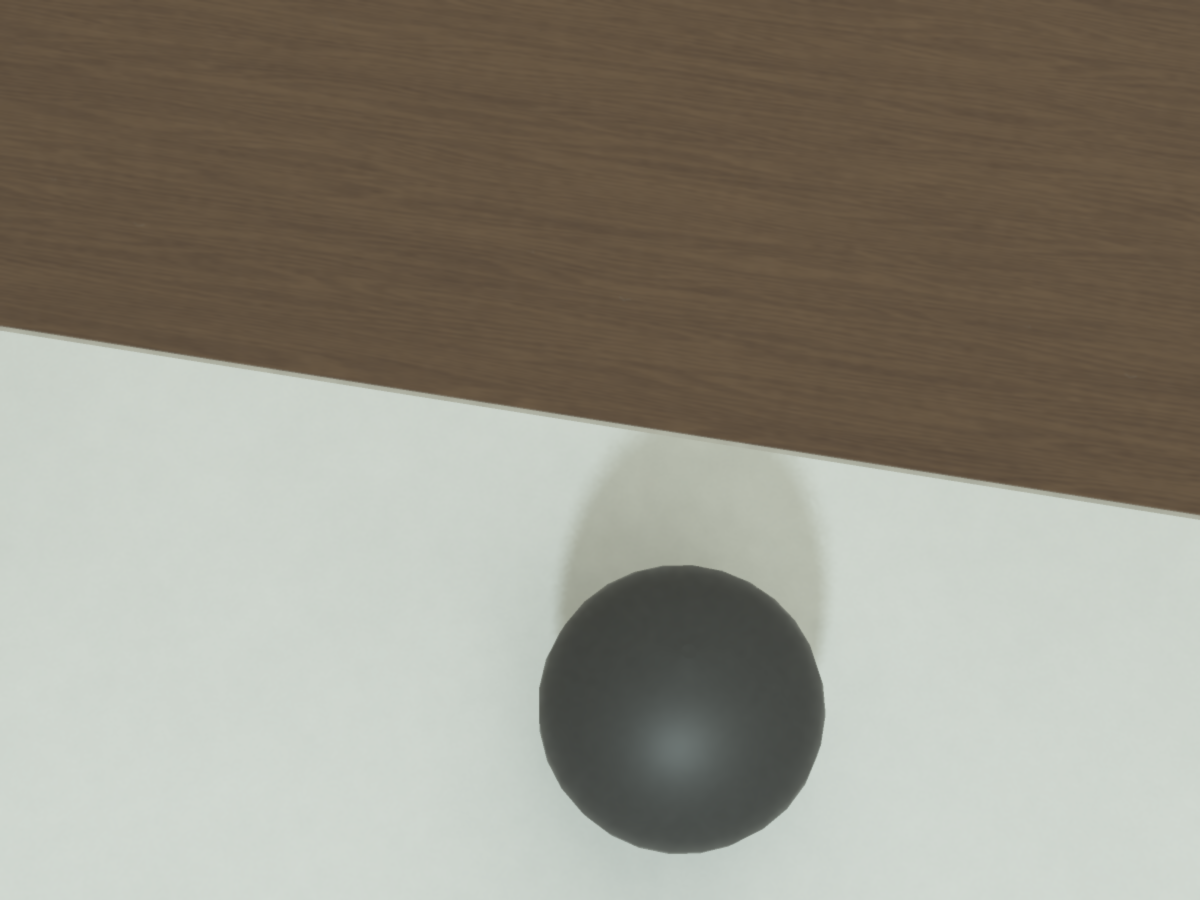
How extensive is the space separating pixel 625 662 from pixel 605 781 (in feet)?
0.05

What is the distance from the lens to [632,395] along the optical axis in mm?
1108

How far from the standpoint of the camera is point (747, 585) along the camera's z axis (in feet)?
0.83

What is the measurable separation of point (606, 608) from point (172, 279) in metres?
0.94

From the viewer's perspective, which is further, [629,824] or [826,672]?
[826,672]

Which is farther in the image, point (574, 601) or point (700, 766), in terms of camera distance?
point (574, 601)

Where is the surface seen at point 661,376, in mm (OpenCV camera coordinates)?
(37, -44, 1115)

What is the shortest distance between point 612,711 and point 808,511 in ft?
0.22

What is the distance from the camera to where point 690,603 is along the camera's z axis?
0.803 feet

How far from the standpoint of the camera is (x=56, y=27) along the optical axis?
4.077 ft

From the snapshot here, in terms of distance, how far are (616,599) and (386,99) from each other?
3.312 feet

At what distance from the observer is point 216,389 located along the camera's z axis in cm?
30.5

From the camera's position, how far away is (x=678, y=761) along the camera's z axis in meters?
0.24

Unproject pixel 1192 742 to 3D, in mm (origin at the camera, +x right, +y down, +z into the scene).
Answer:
(89, 44, 277)

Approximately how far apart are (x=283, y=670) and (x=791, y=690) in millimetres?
82

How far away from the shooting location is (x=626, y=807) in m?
0.24

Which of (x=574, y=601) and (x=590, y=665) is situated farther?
(x=574, y=601)

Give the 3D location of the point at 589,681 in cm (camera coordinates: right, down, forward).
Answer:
(-0.1, 3.0, 24.3)

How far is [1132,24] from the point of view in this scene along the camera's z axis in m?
1.26

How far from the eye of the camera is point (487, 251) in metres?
1.16

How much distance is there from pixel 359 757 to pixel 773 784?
66 mm
